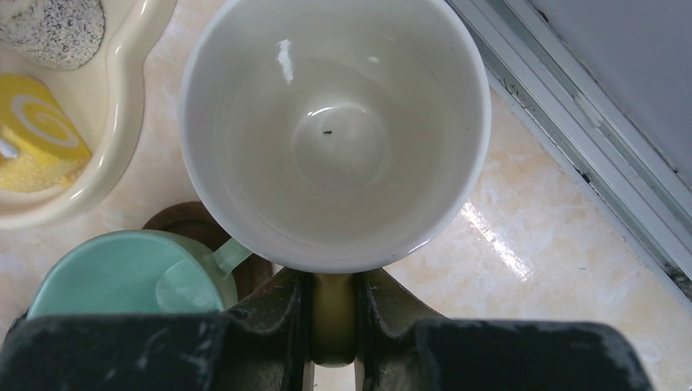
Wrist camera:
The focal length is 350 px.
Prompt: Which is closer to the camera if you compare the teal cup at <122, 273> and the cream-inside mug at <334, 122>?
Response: The cream-inside mug

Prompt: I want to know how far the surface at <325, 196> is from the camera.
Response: 12.8 cm

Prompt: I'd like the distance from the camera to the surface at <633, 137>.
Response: 22.5 cm

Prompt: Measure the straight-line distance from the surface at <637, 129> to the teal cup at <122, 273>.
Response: 31.9 cm

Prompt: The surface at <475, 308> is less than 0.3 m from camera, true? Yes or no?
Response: Yes

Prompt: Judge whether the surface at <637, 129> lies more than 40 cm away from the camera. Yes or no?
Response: No

